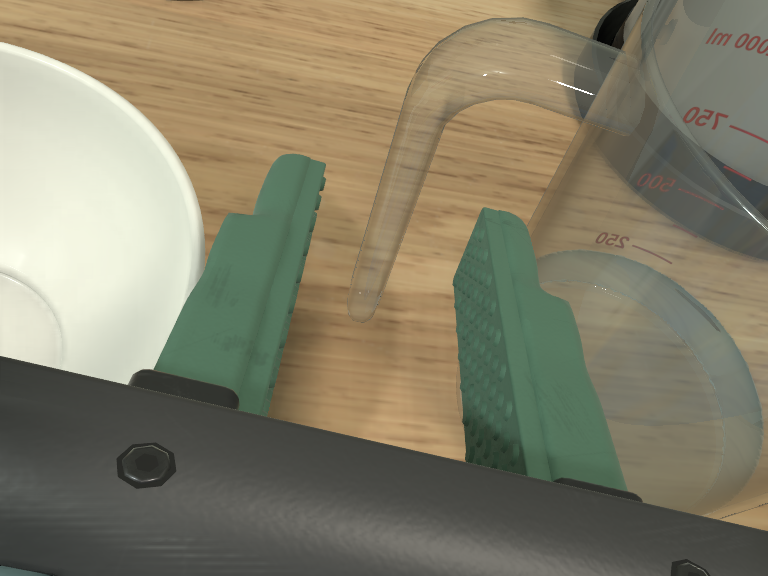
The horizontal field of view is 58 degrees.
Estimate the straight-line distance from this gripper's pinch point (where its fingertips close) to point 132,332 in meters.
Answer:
0.096

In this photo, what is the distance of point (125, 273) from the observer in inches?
8.43

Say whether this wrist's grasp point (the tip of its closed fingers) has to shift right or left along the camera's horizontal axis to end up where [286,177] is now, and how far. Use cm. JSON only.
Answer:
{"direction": "left", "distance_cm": 2.0}

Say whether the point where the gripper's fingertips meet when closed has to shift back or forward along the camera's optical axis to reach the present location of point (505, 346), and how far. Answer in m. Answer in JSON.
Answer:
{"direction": "back", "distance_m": 0.042}

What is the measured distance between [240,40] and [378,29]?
0.074 m

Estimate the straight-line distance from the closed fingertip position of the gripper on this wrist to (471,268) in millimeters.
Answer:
22

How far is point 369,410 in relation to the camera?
0.791 feet

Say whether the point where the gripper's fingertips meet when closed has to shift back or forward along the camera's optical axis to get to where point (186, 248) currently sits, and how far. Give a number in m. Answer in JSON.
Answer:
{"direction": "forward", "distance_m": 0.033}

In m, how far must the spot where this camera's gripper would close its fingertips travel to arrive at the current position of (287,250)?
0.043

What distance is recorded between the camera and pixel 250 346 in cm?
9.2

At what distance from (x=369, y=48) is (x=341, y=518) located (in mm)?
323

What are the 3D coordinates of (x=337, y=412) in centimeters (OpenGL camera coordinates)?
(-1.6, -4.2, -23.8)

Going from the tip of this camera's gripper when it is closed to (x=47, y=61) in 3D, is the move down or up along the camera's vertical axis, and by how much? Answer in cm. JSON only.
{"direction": "up", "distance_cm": 5.1}

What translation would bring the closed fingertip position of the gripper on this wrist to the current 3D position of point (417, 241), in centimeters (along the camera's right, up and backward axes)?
(1.2, 0.5, -13.6)

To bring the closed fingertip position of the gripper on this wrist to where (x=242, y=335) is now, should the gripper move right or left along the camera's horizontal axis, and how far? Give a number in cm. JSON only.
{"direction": "left", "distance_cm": 2.1}

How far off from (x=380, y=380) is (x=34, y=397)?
0.192 m

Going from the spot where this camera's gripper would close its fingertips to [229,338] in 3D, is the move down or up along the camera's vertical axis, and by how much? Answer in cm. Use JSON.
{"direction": "down", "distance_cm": 2.1}

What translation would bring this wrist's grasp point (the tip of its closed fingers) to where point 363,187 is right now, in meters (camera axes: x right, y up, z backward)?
(-0.011, 0.029, -0.146)

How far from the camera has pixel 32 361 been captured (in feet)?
0.701

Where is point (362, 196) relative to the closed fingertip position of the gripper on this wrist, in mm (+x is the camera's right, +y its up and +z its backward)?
(-11, 25, -143)
